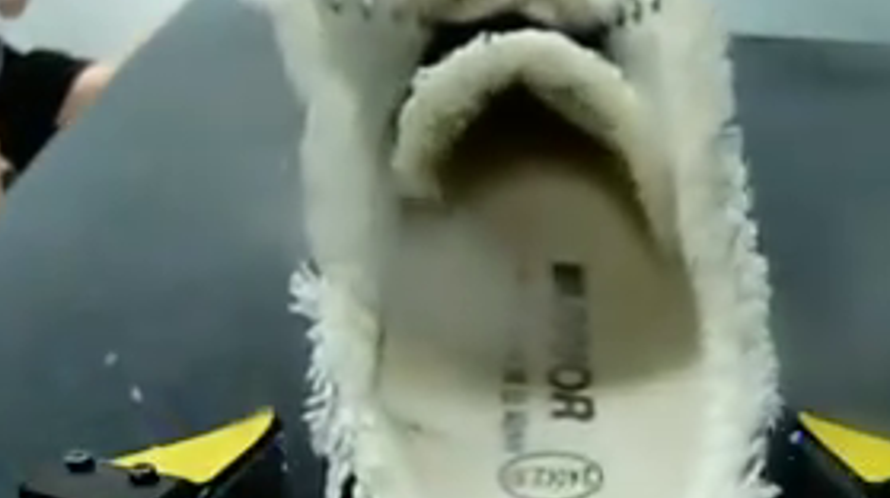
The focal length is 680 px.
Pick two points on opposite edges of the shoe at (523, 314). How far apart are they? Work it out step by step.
Real size ≈ 7.2 cm
Edges: (308, 339), (771, 287)
Apparent size = √((771 − 308)² + (339 − 287)²) = 466 px
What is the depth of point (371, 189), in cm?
11.9
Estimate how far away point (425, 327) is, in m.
0.129
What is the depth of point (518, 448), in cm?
10.8
